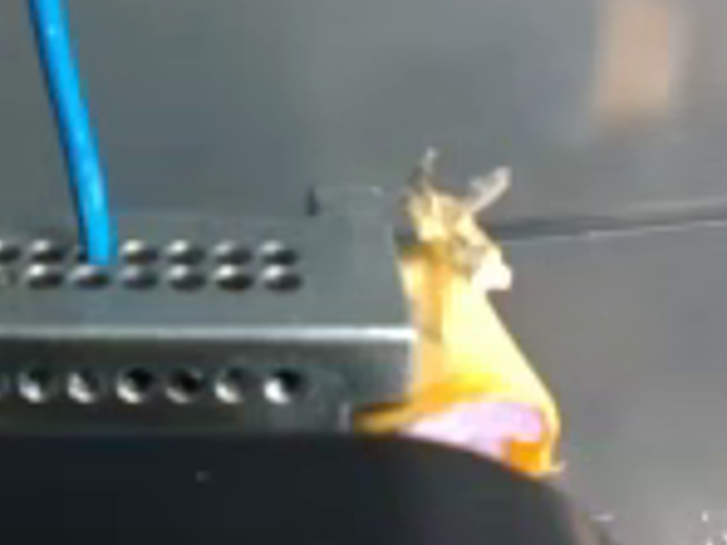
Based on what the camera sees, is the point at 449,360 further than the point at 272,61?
No

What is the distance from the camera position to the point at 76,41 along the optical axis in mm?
256

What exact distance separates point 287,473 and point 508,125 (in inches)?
6.53

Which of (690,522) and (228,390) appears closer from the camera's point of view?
(228,390)

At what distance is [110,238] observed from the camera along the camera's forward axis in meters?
0.12

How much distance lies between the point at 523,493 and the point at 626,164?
162mm

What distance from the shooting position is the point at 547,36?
24.0 centimetres

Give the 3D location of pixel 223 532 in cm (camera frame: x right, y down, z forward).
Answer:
(-0.8, 1.4, 8.1)

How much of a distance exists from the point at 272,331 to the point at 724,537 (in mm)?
165

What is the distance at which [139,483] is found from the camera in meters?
0.08

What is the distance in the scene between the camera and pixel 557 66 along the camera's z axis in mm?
241

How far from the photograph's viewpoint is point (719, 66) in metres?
0.24

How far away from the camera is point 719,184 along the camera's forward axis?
0.793ft

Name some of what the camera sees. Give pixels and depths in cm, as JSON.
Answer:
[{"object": "grey connector", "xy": [130, 326], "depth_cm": 11.3}]

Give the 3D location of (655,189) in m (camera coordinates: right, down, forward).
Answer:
(0.046, -0.014, 0.244)

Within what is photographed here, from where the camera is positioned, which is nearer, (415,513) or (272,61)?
(415,513)

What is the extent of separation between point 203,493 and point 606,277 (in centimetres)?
17.3

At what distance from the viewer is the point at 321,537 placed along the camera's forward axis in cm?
8.1
